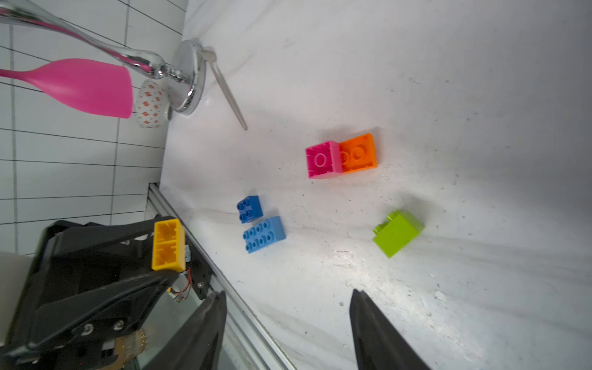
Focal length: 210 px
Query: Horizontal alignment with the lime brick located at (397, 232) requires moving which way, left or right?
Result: Right.
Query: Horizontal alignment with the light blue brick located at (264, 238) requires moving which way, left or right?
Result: Left.
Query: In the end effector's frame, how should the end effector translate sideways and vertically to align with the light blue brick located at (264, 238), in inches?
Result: 1.4 in left, then 3.9 in down.
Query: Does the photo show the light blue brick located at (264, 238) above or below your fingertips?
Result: Above.
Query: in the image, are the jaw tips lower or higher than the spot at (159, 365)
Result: Higher.
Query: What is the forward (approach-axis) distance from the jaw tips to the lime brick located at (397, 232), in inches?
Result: 2.8 in.
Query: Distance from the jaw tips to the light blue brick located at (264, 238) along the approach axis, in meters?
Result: 0.159 m.
